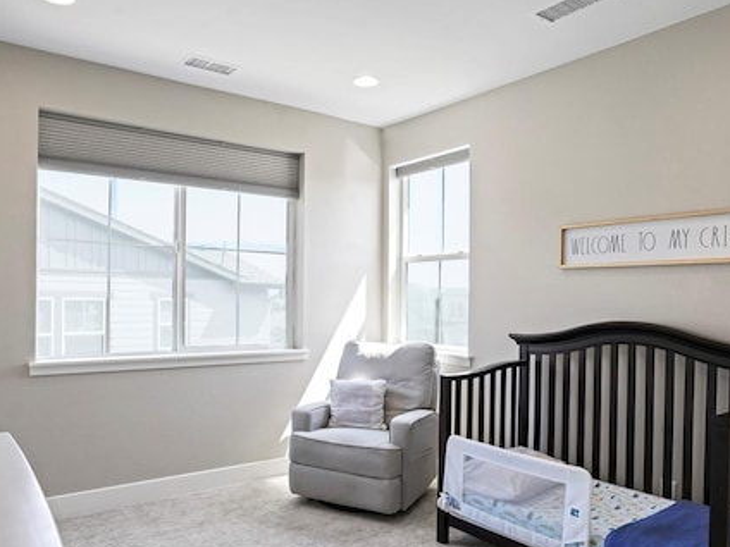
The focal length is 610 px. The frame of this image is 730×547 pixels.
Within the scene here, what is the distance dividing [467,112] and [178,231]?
2001mm

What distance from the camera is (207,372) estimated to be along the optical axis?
3.81 m

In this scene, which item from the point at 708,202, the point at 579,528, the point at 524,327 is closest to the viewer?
the point at 579,528

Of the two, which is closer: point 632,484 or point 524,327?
point 632,484

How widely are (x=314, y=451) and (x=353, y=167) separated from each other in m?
2.11

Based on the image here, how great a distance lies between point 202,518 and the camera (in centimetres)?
326

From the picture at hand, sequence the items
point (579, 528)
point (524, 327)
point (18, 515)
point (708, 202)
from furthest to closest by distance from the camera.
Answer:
point (524, 327)
point (708, 202)
point (579, 528)
point (18, 515)

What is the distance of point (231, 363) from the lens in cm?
390

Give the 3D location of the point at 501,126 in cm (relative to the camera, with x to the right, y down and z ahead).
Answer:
(83, -89, 373)

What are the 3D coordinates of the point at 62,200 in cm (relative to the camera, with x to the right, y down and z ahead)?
(-172, -41, 344)

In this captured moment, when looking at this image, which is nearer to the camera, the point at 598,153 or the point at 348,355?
the point at 598,153

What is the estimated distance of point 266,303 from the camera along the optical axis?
4209mm

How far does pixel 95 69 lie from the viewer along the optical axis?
344 centimetres

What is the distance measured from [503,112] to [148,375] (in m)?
2.65

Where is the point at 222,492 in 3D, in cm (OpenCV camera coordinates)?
(-88, 135, 369)

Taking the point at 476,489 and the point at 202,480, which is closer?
the point at 476,489

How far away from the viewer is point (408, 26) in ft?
9.57

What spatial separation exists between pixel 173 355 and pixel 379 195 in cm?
195

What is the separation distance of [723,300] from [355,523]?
2.10 metres

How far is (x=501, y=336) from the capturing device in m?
3.66

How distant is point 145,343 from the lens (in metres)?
3.68

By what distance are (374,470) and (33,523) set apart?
2.28 m

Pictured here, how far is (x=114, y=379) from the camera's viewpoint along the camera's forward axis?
347cm
